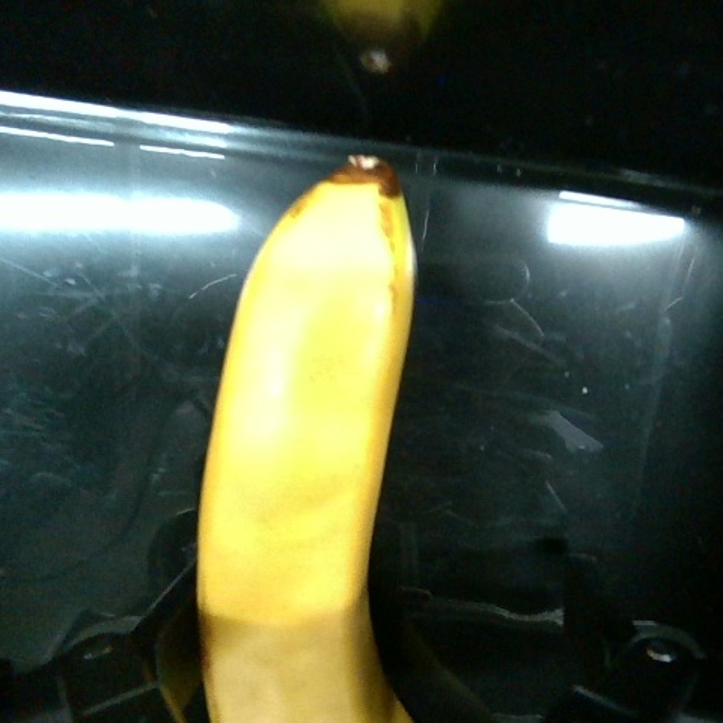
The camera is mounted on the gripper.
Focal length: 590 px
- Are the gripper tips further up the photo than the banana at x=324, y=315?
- No.
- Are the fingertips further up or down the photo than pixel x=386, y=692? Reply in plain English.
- In the photo, the fingertips appear further up.
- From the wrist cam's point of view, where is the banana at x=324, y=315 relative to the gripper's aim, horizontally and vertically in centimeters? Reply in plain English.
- Just 1.0 centimeters to the left and 7.7 centimeters up.
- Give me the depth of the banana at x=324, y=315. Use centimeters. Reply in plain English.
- Approximately 10.7 centimeters.
